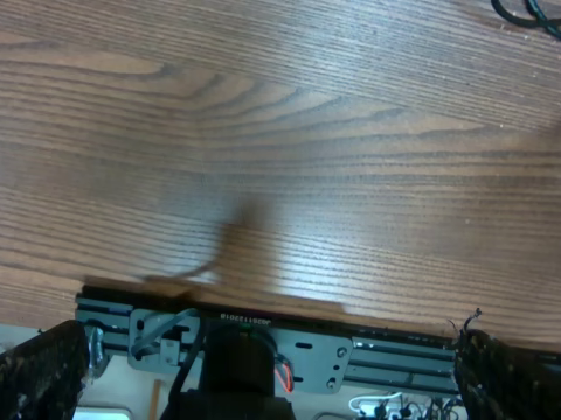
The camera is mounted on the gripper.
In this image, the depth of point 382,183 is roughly 31.8 cm.
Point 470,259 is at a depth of 34.7 cm.
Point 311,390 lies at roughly 36.8 cm from the camera.
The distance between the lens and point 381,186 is 31.8 cm.
